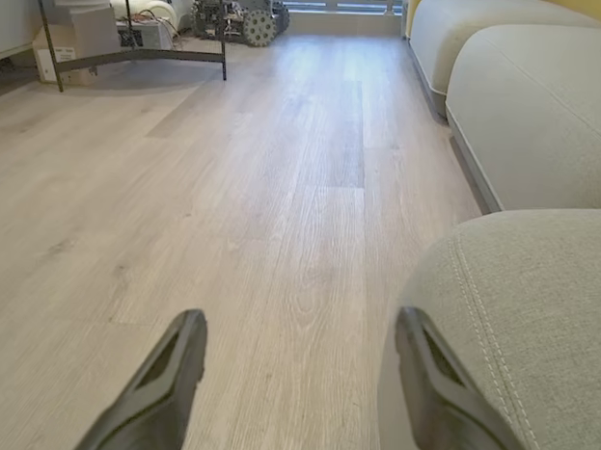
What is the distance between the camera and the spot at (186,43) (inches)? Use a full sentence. The range from the camera to the spot at (186,43) is 120.6 in.
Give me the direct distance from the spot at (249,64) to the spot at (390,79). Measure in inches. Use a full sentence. The spot at (249,64) and the spot at (390,79) sit about 29.6 in from each other.
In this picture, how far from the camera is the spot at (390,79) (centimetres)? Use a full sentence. The spot at (390,79) is at a depth of 233.6 cm.
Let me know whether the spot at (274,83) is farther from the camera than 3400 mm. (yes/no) no
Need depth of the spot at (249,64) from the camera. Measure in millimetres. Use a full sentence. The spot at (249,64) is at a depth of 2576 mm.
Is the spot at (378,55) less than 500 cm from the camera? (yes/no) yes
